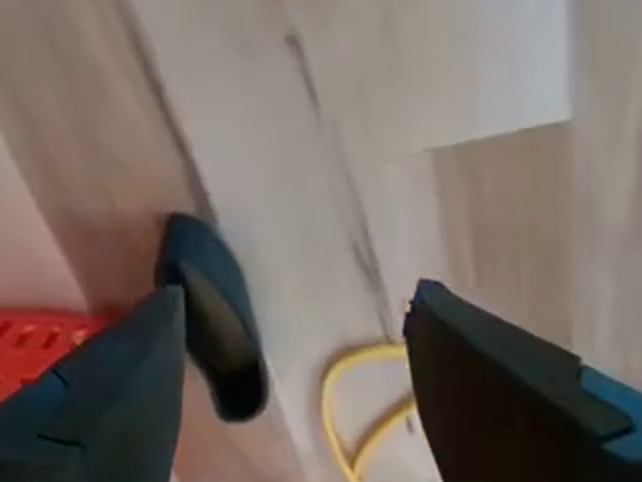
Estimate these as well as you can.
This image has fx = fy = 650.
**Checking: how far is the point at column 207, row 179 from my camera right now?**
15.9 cm or so.

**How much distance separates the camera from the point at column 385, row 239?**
The point at column 385, row 239 sits about 17.2 cm away.

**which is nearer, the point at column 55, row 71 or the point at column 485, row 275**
The nearer one is the point at column 55, row 71.

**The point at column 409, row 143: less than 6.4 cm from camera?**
No.

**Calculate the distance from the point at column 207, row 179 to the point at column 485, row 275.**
Roughly 7.9 cm in a straight line.

